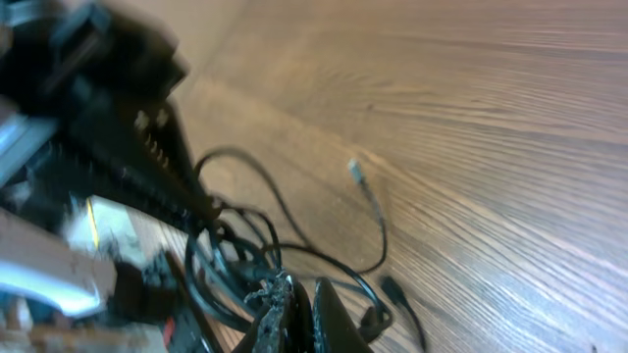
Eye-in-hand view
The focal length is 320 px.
point (239,67) distance to camera - 839 millimeters
deeper of point (274,59) and point (206,23) - point (206,23)
point (206,23)–point (385,177) distance - 790 millimeters
point (239,67) / point (274,59) distance - 131 millimeters
range point (174,314) to point (28,81) - 493 millimeters
sensor-to-point (368,290) distance - 386 millimeters
